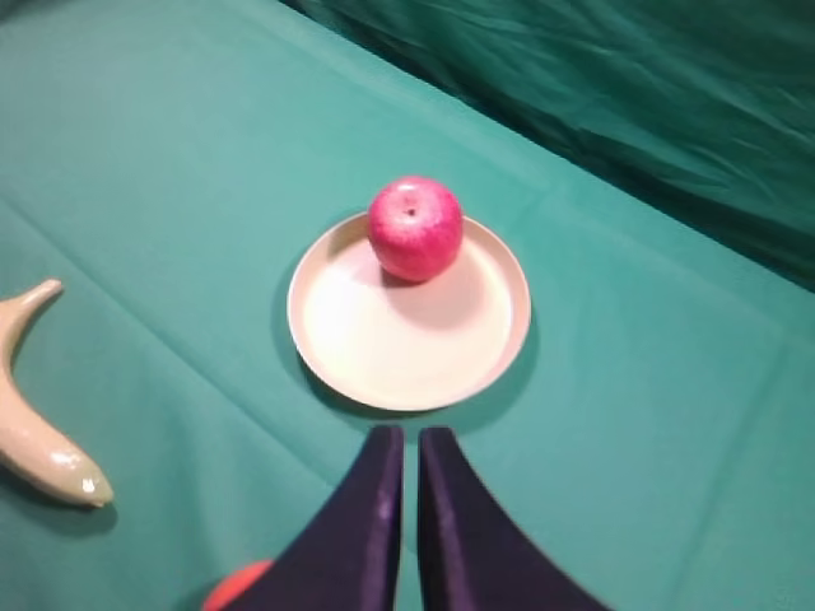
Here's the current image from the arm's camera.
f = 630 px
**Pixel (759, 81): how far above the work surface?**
11.7 cm.

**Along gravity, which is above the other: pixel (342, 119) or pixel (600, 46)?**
Pixel (600, 46).

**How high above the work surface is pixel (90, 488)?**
1.9 cm.

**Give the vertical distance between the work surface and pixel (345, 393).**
2.4 cm.

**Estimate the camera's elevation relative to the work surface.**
42.3 cm.

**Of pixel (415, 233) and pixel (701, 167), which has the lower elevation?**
Pixel (701, 167).

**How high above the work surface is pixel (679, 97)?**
8.0 cm.

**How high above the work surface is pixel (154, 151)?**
0.0 cm.

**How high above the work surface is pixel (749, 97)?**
10.3 cm.

